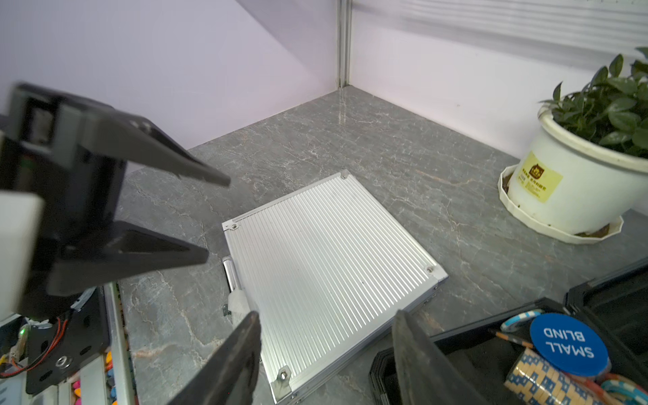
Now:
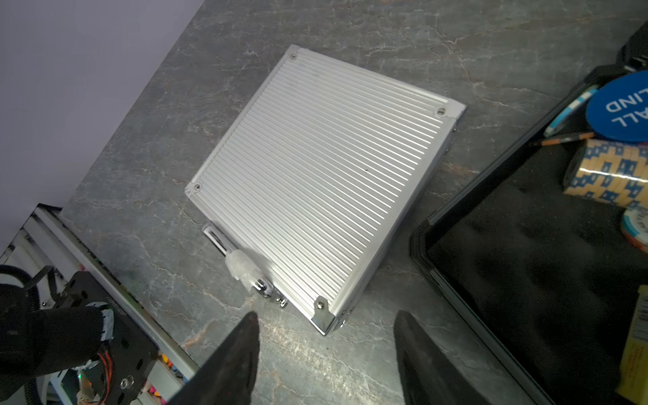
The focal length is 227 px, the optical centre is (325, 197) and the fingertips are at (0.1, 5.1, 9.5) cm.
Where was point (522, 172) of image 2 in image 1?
[477, 350]
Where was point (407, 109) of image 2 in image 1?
[406, 254]
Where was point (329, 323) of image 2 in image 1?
[283, 396]
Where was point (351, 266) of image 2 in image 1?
[322, 353]
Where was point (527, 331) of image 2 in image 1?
out of view
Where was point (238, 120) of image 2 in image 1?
[287, 197]
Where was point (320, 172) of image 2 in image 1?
[328, 266]
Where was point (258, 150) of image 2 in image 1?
[292, 225]
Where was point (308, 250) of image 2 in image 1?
[293, 322]
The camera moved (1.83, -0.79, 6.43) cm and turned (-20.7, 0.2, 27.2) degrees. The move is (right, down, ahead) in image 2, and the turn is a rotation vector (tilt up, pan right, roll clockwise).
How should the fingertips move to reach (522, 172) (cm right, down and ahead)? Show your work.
Same point in image 1: (477, 350)
Lens distortion: small
Corrected for the turn = (477, 350) rotated by (20.7, -0.2, -27.2) degrees = (490, 180)
Shift in x = 490 - 522 = -32 px
Pixels from centre = 490 - 325 = 165 px
Depth = (focal length × move right - pixels from centre × move ahead) / shift = (227 × 1.83 - 165 × 6.43) / (-32) = (415.41 - 1060.95) / (-32) = -645.54 / (-32) = 20.2 cm
Right of the camera ≈ 17.5 cm
Down from the camera ≈ -2.0 cm
From the fingertips = (right, down, depth) - fingertips = (17.5, -2.0, 20.2) - (0.1, 5.1, 9.5) = (17.4, -7.1, 10.7) cm
Between the fingers? no
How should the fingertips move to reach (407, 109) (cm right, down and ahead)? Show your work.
Same point in image 1: (406, 254)
Lens distortion: small, but non-square pixels can throw off triangulation
Depth by eye ≈ 20.0 cm
Right of the camera ≈ 7.2 cm
Down from the camera ≈ -7.2 cm
From the fingertips = (right, down, depth) - fingertips = (7.2, -7.2, 20.0) - (0.1, 5.1, 9.5) = (7.1, -12.3, 10.5) cm
Between the fingers? no
